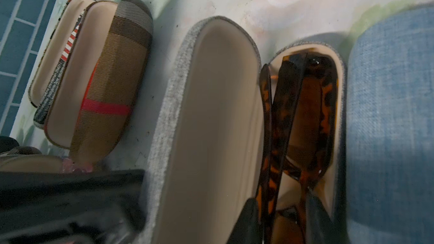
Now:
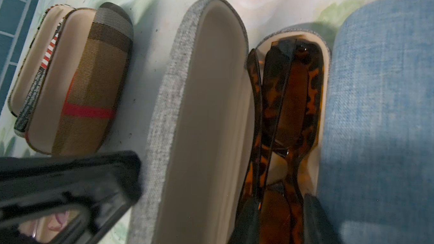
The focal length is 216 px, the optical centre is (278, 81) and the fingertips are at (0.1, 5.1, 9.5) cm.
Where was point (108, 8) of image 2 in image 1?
[130, 2]
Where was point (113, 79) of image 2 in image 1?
[132, 75]
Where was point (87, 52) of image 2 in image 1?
[108, 47]
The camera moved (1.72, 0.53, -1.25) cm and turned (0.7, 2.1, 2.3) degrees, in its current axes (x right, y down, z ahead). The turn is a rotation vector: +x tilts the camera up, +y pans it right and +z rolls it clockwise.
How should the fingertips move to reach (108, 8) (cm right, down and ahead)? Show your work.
Same point in image 1: (130, 2)
Lens distortion: small
Corrected for the turn = (130, 2) rotated by (-0.7, -2.1, -2.3) degrees = (116, 9)
Shift in x = 116 - 108 = 8 px, too small to triangulate
Depth by eye ≈ 21.8 cm
Right of the camera ≈ -17.3 cm
Down from the camera ≈ -6.9 cm
Offset = (right, down, depth) - fingertips = (-17.3, -6.9, 21.8) - (0.1, 5.1, 9.5) = (-17.4, -12.0, 12.3) cm
Would closing now pinch that exact spot? no
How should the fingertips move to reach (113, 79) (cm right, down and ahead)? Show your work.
Same point in image 1: (132, 75)
Lens distortion: small
Corrected for the turn = (132, 75) rotated by (-0.7, -2.1, -2.3) degrees = (120, 84)
Shift in x = 120 - 113 = 7 px, too small to triangulate
Depth by eye ≈ 22.9 cm
Right of the camera = (x - centre x) · depth / focal length = (113 - 278) · 22.9 / 216 = -17.5 cm
Down from the camera = (y - centre y) · depth / focal length = (79 - 81) · 22.9 / 216 = -0.2 cm
Offset = (right, down, depth) - fingertips = (-17.5, -0.2, 22.9) - (0.1, 5.1, 9.5) = (-17.6, -5.3, 13.4) cm
Would closing now pinch that exact spot? no
